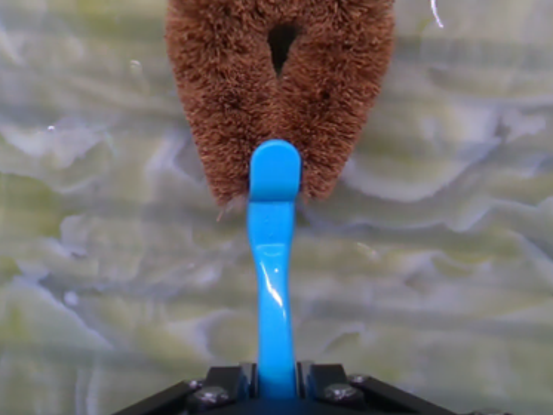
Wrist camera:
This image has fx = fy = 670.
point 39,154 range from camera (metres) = 0.296
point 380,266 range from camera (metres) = 0.295
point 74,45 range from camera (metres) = 0.276
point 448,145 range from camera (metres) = 0.272
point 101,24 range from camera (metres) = 0.271
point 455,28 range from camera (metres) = 0.254
